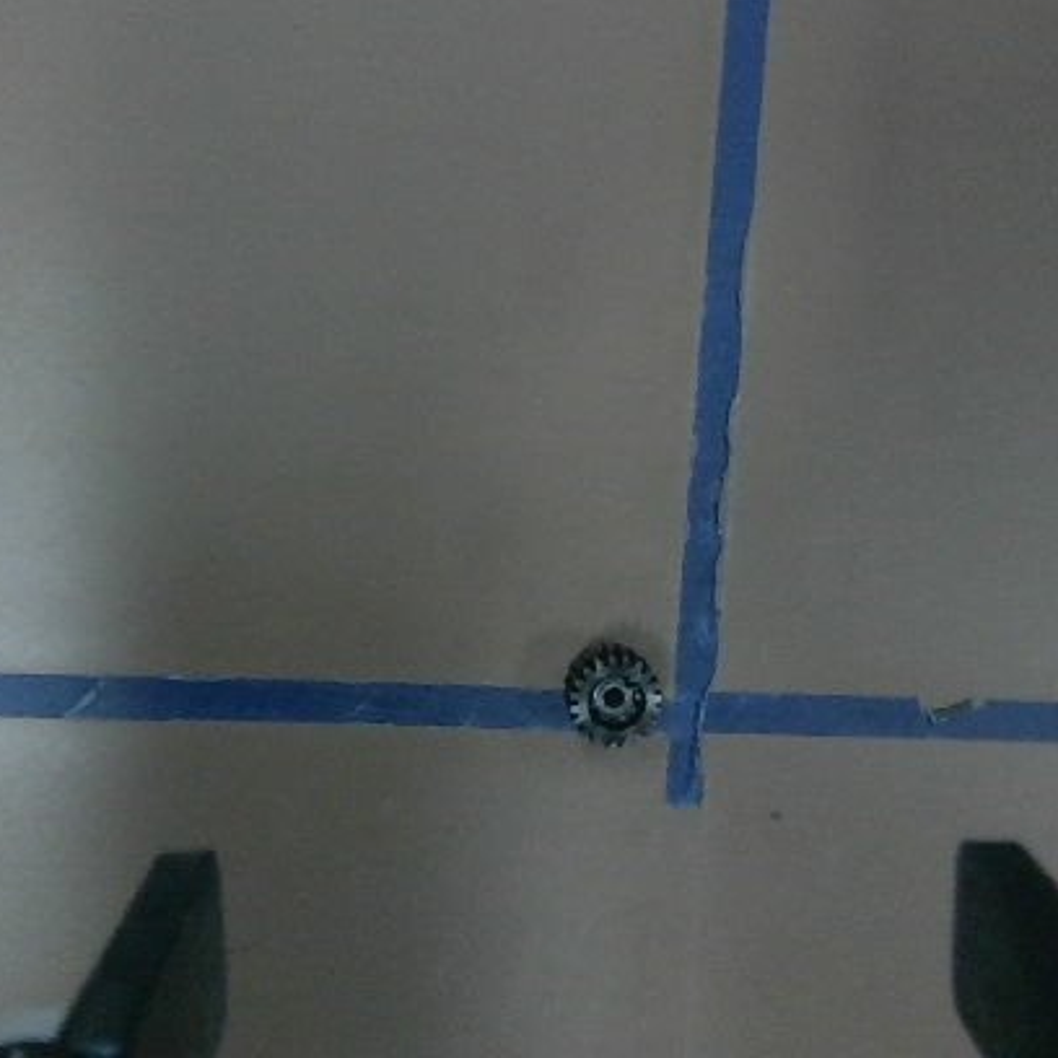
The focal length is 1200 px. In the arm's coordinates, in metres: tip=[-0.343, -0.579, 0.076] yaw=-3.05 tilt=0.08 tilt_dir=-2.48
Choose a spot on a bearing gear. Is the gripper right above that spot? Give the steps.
Bearing gear: pixel (615, 696)
Going straight down, the gripper lands at: (508, 654)
Offset right in the image ≈ 0.024 m
Offset up in the image ≈ -0.010 m
Image right, in the arm's axes = (cos(yaw), sin(yaw)) = (cos(-3.05), sin(-3.05)) = (-0.996, -0.091)
Image up, in the arm's axes = (-sin(yaw), cos(yaw)) = (0.091, -0.996)
Move = offset right × image right + offset up × image up = 0.024 × (-0.996, -0.091) + (-0.010) × (0.091, -0.996) = (-0.025, 0.008) m
Target = tip + move = (-0.343, -0.579) + (-0.025, 0.008) = (-0.368, -0.571) m
Length of the move = √((-0.025)² + 0.008²) = 0.026 m
Lined up (within 0.02 m)? 0.026 ≥ 0.02, so no
